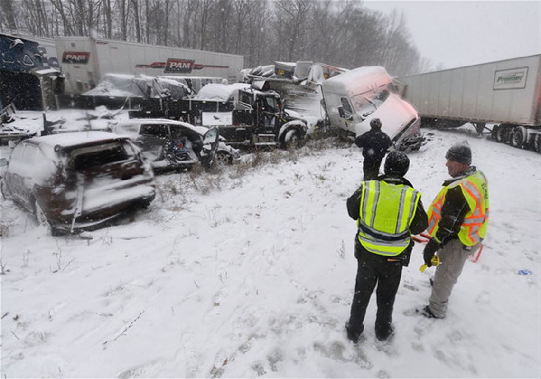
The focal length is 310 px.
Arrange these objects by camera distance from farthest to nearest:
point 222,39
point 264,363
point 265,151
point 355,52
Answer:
point 355,52
point 222,39
point 265,151
point 264,363

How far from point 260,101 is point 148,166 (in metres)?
6.64

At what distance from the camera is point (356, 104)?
11.2 metres

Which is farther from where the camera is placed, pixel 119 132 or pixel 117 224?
pixel 119 132

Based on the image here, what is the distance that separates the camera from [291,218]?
5660 mm

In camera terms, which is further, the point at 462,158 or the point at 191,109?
the point at 191,109

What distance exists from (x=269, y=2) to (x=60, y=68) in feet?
122

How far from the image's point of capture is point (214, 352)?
9.11ft

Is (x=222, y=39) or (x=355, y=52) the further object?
(x=355, y=52)

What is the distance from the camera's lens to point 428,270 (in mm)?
4051

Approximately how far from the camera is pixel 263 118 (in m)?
11.7

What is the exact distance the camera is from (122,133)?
298 inches

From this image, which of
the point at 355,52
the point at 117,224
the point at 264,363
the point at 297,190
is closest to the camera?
the point at 264,363

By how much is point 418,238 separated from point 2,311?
536 cm

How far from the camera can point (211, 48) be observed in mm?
39844

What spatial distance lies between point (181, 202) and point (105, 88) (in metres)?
5.81

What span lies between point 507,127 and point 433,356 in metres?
13.2

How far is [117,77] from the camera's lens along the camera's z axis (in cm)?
1098

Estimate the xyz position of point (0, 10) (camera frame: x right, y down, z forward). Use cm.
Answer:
(-2224, -1470, 2564)

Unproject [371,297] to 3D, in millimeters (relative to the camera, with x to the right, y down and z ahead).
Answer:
(1150, 1231, 3553)

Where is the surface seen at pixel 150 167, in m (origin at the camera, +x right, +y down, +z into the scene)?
(-2.28, -0.41, 5.94)

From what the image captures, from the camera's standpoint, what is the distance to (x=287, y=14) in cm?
4522

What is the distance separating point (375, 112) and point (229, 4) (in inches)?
1386
